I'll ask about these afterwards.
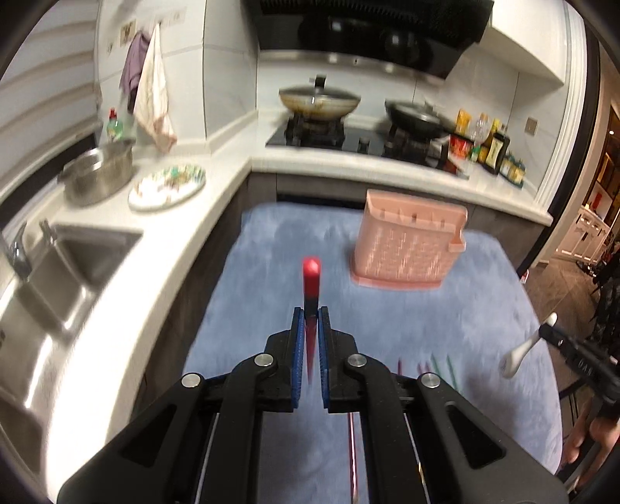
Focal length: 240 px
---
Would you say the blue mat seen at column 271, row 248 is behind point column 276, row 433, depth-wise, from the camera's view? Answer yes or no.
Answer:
yes
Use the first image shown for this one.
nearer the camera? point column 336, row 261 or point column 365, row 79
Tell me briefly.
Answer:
Point column 336, row 261 is nearer the lens.
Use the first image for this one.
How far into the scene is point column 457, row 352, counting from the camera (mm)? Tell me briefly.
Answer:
I'd say 310 millimetres.
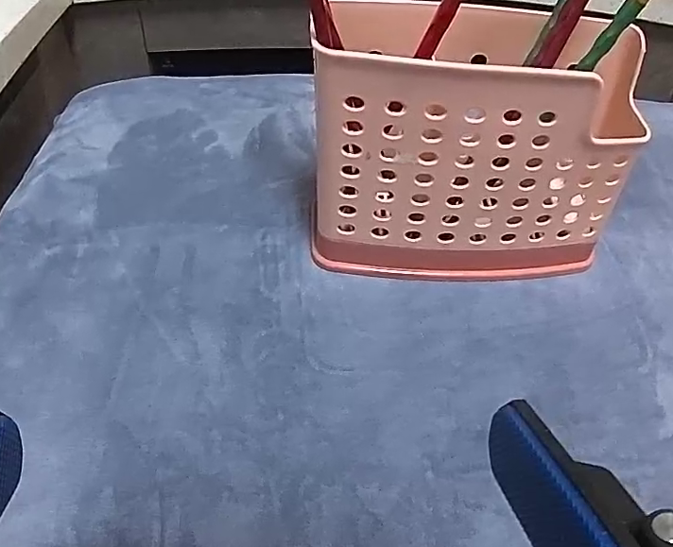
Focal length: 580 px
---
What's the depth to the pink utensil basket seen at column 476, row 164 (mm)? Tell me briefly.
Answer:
Depth: 281 millimetres.
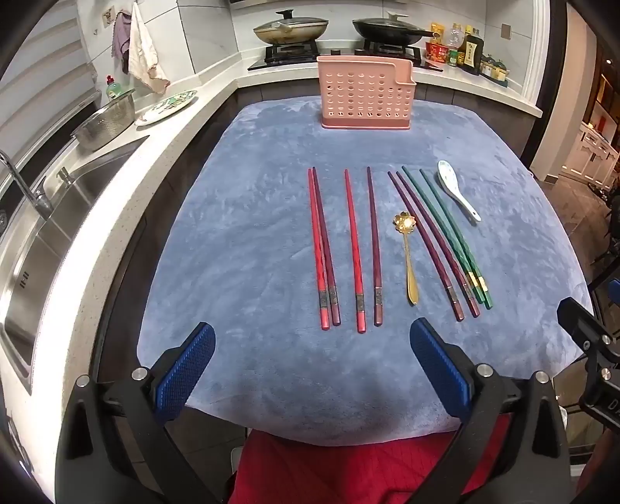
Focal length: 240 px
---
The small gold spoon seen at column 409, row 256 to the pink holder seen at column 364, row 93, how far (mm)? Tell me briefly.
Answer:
~311 millimetres
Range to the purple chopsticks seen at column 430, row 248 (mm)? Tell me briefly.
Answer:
The depth is 257 millimetres.
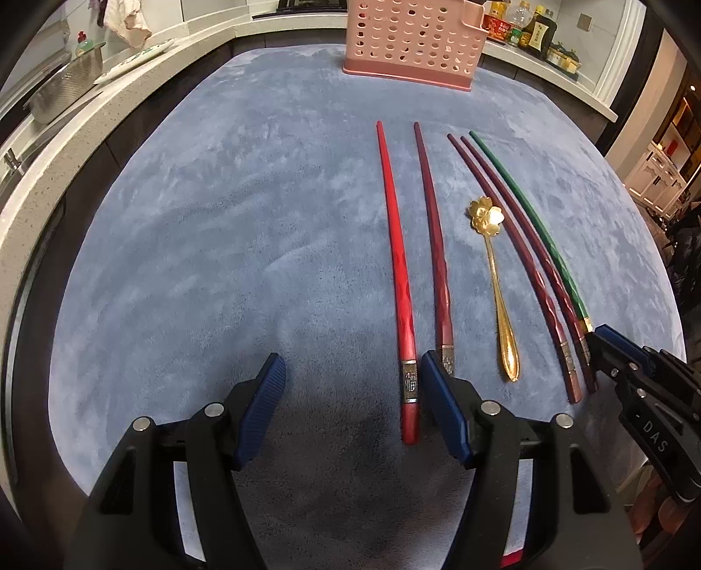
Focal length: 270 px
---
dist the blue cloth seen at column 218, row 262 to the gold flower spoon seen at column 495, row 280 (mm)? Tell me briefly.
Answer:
About 162 millimetres, straight-line.
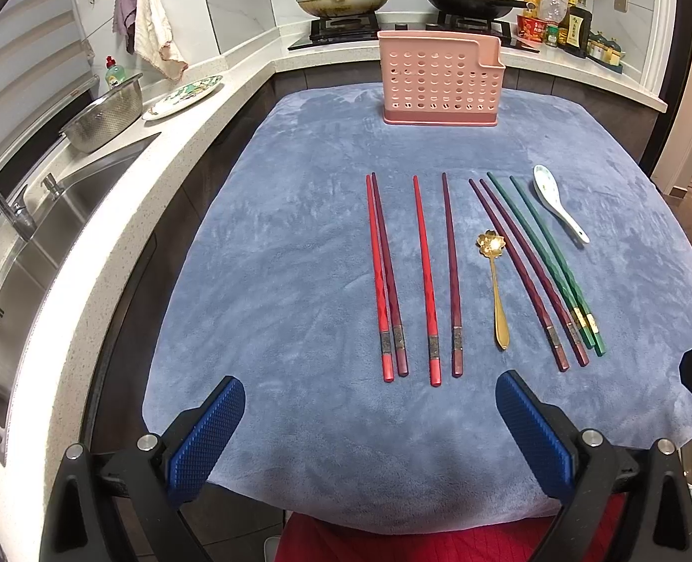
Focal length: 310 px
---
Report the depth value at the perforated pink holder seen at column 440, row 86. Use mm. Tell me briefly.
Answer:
Its depth is about 360 millimetres.
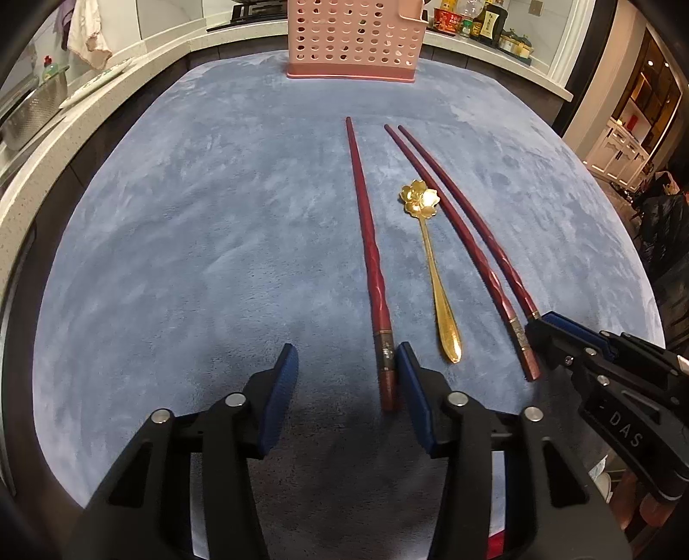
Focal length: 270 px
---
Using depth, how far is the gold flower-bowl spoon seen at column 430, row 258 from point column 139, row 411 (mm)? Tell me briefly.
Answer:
189 millimetres or so.
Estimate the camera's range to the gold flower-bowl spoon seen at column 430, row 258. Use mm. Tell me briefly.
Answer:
Approximately 151 millimetres.
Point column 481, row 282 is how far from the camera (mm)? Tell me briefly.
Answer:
That's 146 millimetres.
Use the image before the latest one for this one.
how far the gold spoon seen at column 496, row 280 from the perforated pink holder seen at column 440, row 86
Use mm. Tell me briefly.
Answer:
Best guess: 301 millimetres.
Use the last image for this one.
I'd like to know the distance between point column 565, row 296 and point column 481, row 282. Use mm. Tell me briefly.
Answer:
Approximately 82 millimetres.
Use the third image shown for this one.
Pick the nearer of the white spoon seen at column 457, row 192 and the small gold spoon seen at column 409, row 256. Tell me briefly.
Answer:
The closer one is the small gold spoon.
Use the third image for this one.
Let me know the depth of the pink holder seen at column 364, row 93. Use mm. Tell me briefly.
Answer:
It's about 359 millimetres away.
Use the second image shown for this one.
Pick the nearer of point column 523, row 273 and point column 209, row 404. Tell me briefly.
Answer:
It looks like point column 209, row 404 is nearer.
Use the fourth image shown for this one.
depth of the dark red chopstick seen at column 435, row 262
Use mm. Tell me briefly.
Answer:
Its depth is about 145 millimetres.
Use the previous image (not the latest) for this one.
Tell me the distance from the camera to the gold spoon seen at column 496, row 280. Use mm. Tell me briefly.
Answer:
250 millimetres, roughly.
